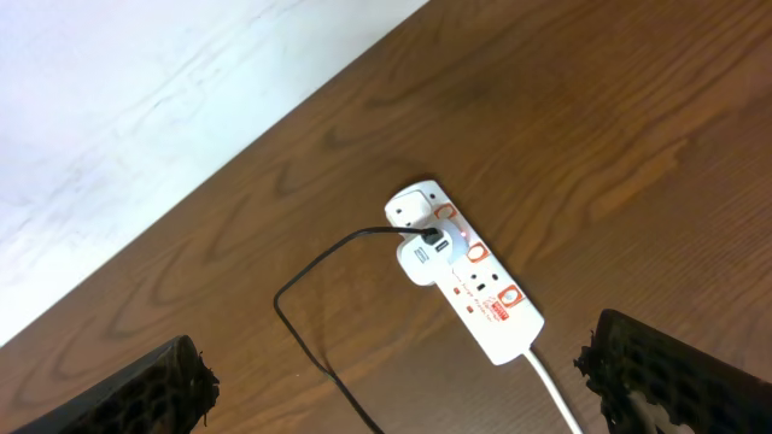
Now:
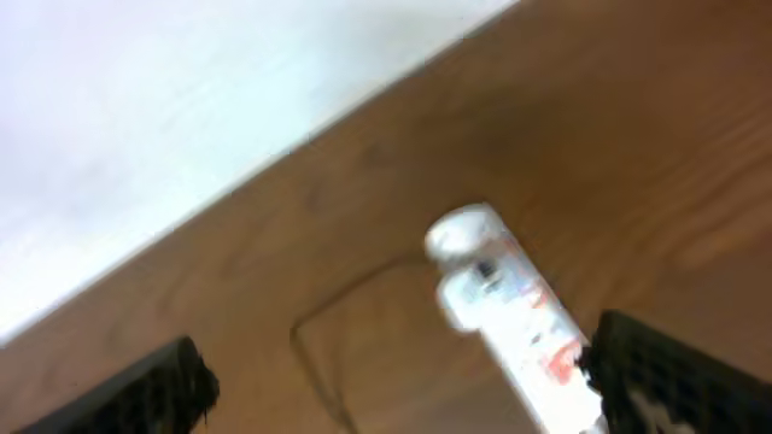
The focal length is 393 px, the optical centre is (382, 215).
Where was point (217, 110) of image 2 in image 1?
[182, 109]
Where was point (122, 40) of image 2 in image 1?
[85, 56]
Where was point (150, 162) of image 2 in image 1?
[124, 163]
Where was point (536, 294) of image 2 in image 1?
[478, 251]
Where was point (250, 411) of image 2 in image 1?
[245, 374]
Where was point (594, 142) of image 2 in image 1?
[524, 114]
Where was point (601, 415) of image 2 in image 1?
[533, 342]
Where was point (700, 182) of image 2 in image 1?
[610, 144]
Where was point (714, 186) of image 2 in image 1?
[621, 146]
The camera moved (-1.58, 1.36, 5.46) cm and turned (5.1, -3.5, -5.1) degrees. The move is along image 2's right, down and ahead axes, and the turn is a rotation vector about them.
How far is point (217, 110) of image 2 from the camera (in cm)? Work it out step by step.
Same point in image 1: (182, 109)
Lens distortion: small
With the camera's turn undone = (182, 109) rotated by (-5.1, 3.5, 5.1) degrees = (223, 133)
Disparity in y = 133 - 110 = 23 px
Pixels from centre = 133 - 215 = -82 px
Depth = (focal length · move down - pixels from centre · move ahead) / disparity = (393 · 1.36 - (-82) · 5.46) / 23 = (534.48 - (-447.72)) / 23 = 982.2 / 23 = 42.7 cm
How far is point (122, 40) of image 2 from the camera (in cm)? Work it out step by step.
Same point in image 1: (85, 56)
Lens distortion: small
With the camera's turn undone = (85, 56) rotated by (-5.1, 3.5, 5.1) degrees = (142, 78)
Disparity in y = 78 - 40 = 38 px
Pixels from centre = 78 - 215 = -137 px
Depth = (focal length · move down - pixels from centre · move ahead) / disparity = (393 · 1.36 - (-137) · 5.46) / 38 = (534.48 - (-748.02)) / 38 = 1282.5 / 38 = 33.8 cm
